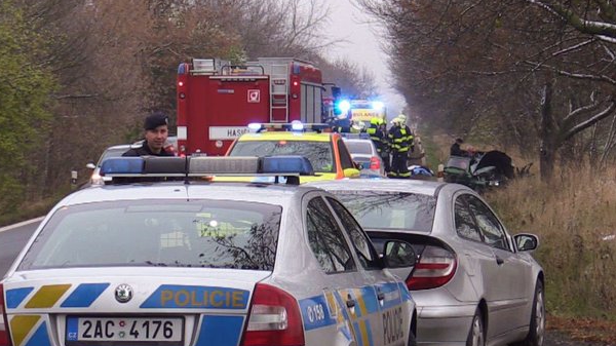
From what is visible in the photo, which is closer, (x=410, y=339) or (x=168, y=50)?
(x=410, y=339)

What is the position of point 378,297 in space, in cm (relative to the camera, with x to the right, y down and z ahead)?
(37, 65, 690)

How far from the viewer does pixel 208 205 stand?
6145 mm

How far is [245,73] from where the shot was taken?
26.7 metres

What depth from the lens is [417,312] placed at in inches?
338

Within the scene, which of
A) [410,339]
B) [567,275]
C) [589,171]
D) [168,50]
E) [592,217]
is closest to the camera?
[410,339]

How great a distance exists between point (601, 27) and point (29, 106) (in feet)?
55.0

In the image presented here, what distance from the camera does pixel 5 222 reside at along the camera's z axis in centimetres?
2629

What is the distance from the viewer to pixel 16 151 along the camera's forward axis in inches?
1058

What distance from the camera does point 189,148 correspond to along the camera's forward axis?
26.7 meters

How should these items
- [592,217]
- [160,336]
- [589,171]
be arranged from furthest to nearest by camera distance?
1. [589,171]
2. [592,217]
3. [160,336]

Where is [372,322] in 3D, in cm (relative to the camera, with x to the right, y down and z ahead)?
(32, 76, 661)

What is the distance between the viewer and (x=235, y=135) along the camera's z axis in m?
26.4

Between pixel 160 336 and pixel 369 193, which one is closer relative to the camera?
pixel 160 336

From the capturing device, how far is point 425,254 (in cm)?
884

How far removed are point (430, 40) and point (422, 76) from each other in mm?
10018

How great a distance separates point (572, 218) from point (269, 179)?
12.5 meters

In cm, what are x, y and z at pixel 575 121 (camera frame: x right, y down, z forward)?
(765, -147, 3736)

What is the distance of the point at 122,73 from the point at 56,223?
109ft

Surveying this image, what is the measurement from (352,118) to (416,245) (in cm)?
4031

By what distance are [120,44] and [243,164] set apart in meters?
34.1

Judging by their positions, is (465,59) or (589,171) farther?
(589,171)

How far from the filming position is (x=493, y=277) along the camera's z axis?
31.2 feet
